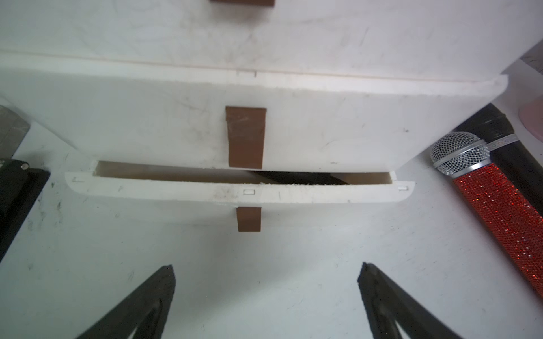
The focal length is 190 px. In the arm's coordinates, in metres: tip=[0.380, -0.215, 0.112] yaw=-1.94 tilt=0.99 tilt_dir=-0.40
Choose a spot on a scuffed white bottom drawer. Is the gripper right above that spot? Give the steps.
Scuffed white bottom drawer: pixel (176, 193)
Going straight down, the gripper lands at: (263, 279)
Error right in the image ≈ -0.065 m
Error up in the image ≈ 0.049 m
Image right, in the arm's axes = (cos(yaw), sin(yaw)) = (cos(-1.94), sin(-1.94)) = (-0.361, -0.933)
Image up, in the arm's axes = (-sin(yaw), cos(yaw)) = (0.933, -0.361)
Move = error right * image right + error up * image up = -0.065 * (-0.361, -0.933) + 0.049 * (0.933, -0.361) = (0.069, 0.043) m
Target = tip + move = (0.380, -0.215) + (0.069, 0.043) = (0.449, -0.172) m
Length of the move = sqrt(0.069^2 + 0.043^2) = 0.081 m
Lined up (within 0.02 m)? 0.081 >= 0.02, so no
